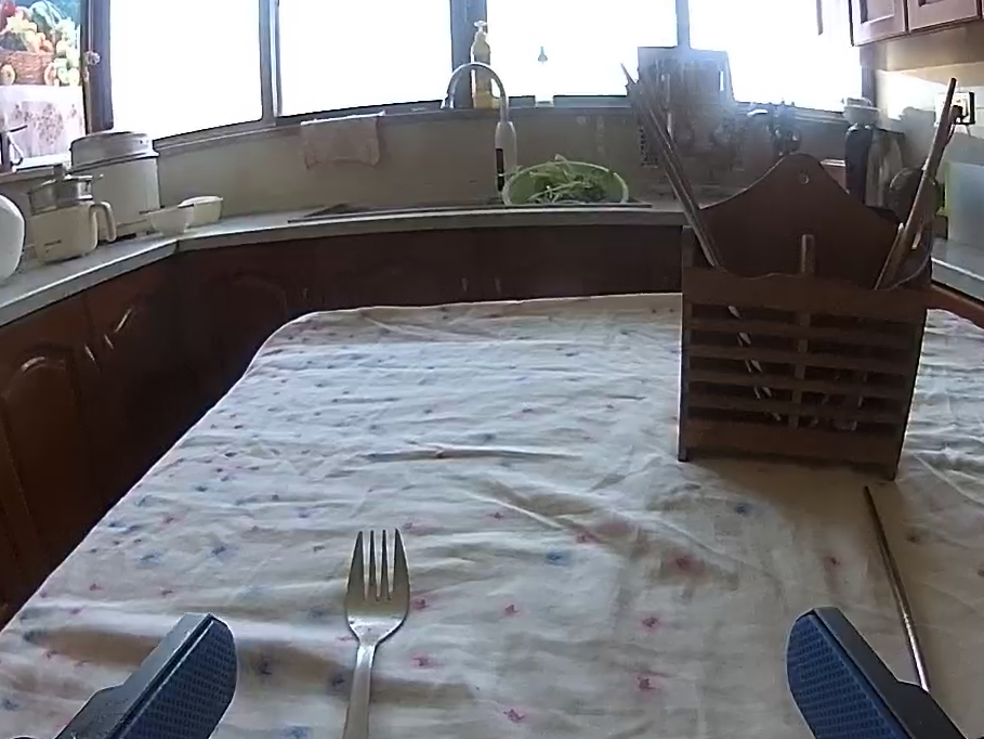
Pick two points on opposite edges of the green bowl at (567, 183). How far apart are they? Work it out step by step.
Real size ≈ 28.8 cm
Edge pixels: (509, 182), (625, 182)
Size in the image = 625 − 509 = 116 px
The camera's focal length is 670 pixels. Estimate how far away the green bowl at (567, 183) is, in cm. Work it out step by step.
Depth = focal length × real size ÷ size in the image = 670 × 28.8 ÷ 116 = 166.3 cm
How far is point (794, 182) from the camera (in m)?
0.377
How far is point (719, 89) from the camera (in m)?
1.561
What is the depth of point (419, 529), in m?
0.334
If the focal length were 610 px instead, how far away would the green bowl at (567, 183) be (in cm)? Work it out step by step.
Depth = focal length × real size ÷ size in the image = 610 × 28.8 ÷ 116 = 151.4 cm
